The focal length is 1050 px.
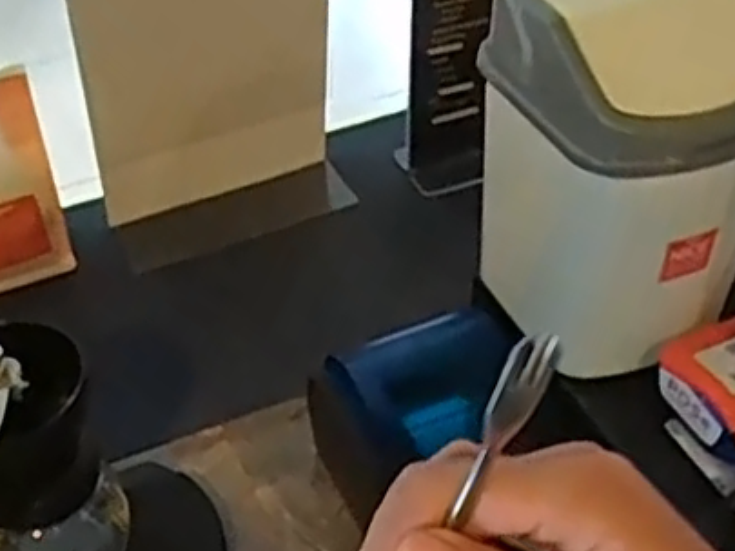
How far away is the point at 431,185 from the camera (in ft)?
3.118

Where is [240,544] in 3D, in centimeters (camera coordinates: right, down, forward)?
(-8.3, 17.6, 67.8)

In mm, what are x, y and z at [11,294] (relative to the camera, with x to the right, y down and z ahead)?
(-293, 16, 846)

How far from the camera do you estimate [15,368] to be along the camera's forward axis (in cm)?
52.8

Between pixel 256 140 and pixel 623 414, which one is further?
pixel 256 140

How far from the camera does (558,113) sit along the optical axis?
528 mm

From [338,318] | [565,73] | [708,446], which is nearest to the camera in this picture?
[565,73]

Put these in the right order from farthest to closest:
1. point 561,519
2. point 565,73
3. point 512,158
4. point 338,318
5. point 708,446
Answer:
point 338,318 → point 512,158 → point 708,446 → point 565,73 → point 561,519

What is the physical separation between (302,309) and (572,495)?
0.613m

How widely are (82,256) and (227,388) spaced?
0.166 metres

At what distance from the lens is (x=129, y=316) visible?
2.877ft

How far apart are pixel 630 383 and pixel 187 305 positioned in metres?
0.399

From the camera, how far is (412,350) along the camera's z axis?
0.654 metres

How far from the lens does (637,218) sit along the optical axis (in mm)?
656

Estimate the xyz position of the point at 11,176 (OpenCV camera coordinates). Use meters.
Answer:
(-0.273, -0.076, 0.789)

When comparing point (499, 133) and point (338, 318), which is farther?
point (338, 318)

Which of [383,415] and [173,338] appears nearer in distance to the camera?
[383,415]

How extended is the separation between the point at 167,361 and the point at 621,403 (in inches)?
15.98

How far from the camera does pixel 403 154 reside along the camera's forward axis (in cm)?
96.1

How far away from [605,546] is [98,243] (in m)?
0.685

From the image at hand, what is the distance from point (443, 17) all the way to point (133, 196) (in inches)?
11.82

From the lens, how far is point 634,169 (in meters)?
0.522

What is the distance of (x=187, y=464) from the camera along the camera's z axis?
71.8 centimetres
